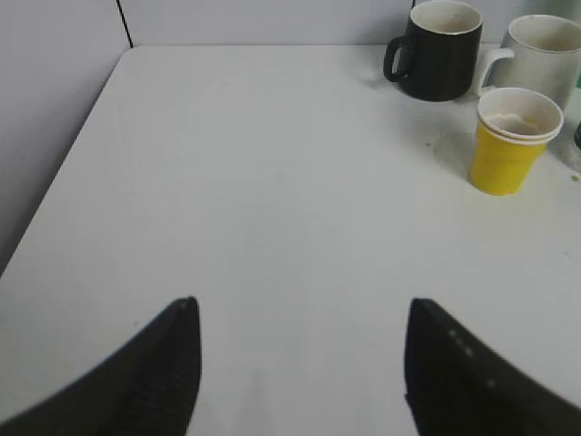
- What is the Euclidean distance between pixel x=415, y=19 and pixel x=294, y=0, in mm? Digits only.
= 166
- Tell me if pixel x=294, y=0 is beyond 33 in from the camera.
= no
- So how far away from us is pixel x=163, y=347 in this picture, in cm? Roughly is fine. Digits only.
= 10
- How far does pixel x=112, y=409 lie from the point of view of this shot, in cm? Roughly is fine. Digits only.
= 8
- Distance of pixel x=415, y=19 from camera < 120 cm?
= yes
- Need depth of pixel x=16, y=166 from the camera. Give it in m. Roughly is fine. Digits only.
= 0.51
